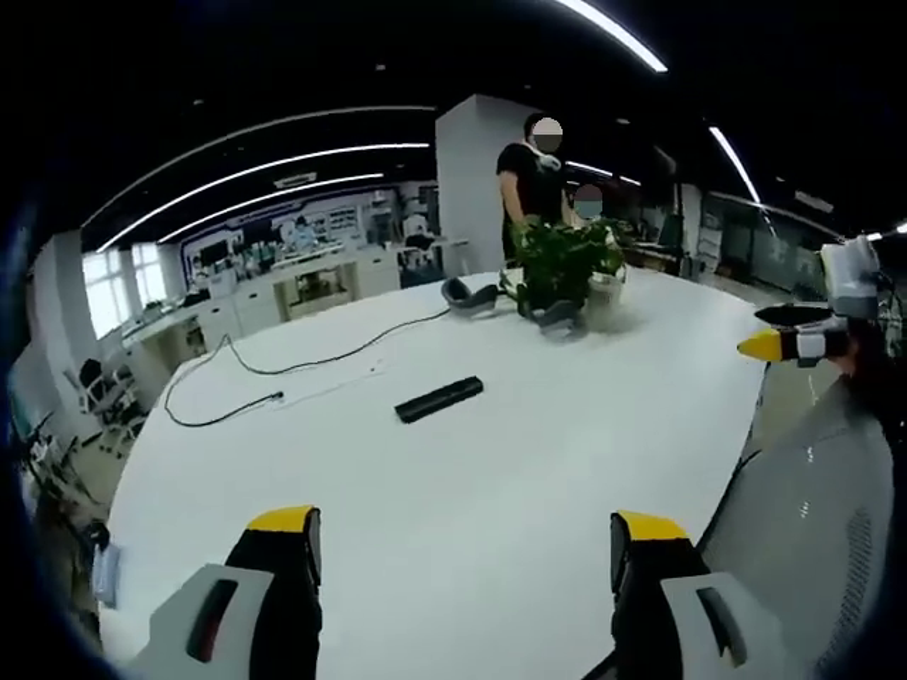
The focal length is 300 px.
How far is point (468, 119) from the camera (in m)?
2.395
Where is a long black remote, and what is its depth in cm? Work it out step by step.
Position in the image: (455, 393)
Edge pixels: (399, 416), (480, 382)
Size in the image = sqrt((480 - 399)^2 + (416 - 382)^2) = 88 px
True size ≈ 14.6 cm
Distance from the camera = focal length * true size / size in the image = 300 * 14.6 / 88 = 49.8 cm
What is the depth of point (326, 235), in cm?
334.1
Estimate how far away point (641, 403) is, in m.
0.428
